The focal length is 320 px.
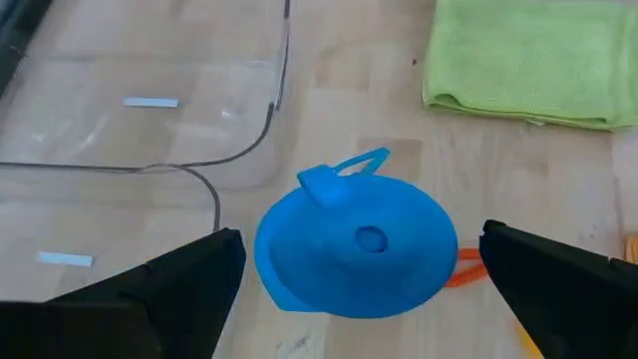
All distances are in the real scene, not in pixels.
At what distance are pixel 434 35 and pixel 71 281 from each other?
1.104 ft

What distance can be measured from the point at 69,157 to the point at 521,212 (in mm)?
351

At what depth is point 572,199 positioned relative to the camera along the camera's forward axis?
24.1 cm

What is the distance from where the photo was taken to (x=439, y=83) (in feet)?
0.828

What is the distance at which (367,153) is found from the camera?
9.93 inches

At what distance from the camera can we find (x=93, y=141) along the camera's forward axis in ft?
0.840

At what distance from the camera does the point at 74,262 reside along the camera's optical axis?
23.2cm

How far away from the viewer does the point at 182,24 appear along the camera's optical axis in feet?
0.937

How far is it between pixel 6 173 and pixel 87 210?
7.3 centimetres

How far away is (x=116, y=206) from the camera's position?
0.243 m

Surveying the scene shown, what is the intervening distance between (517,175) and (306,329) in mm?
195

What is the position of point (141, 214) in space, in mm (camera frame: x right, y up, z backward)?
(-136, -23, -241)

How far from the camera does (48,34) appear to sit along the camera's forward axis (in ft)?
0.918

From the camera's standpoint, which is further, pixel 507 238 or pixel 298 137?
pixel 298 137

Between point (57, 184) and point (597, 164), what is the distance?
1.375 ft

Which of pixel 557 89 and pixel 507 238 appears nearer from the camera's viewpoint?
pixel 507 238

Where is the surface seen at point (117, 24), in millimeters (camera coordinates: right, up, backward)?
(-181, 141, -282)

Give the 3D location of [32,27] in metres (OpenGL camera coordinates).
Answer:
(-0.257, 0.139, -0.285)

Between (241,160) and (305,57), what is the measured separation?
0.105 meters

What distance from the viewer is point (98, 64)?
0.898ft
